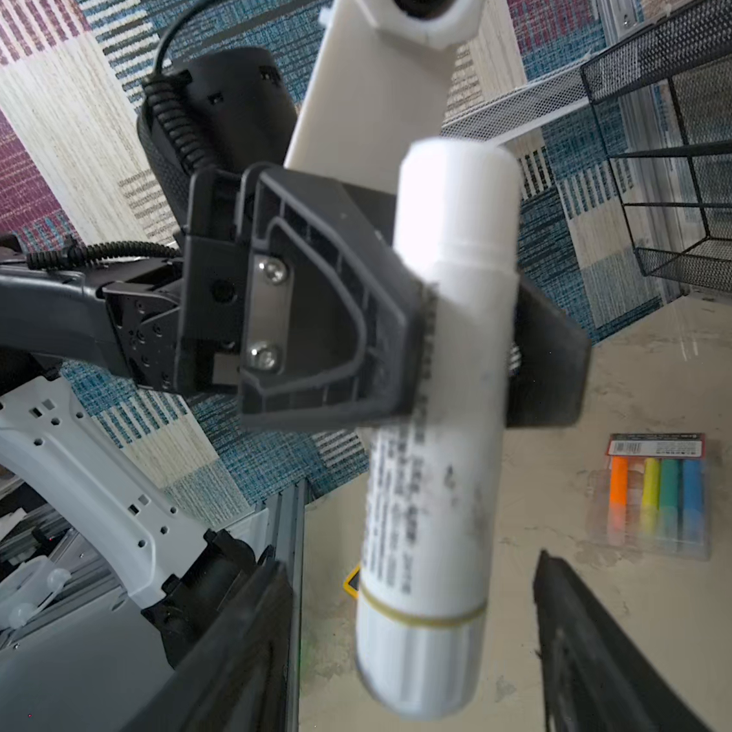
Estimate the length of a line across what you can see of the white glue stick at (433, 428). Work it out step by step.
True size ≈ 1.9 cm
Endpoints: (395, 424), (502, 435)
Size in the image = √((502 − 395)² + (435 − 424)²) = 108 px
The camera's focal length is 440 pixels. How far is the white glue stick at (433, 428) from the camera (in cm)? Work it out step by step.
Distance = focal length × true size / size in the image = 440 × 1.9 / 108 = 7.7 cm
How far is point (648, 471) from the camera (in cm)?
43.4
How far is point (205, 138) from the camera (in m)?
0.183
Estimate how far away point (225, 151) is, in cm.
18.3
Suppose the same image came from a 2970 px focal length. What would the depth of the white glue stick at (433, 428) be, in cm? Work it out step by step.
Distance = focal length × true size / size in the image = 2970 × 1.9 / 108 = 52.2 cm
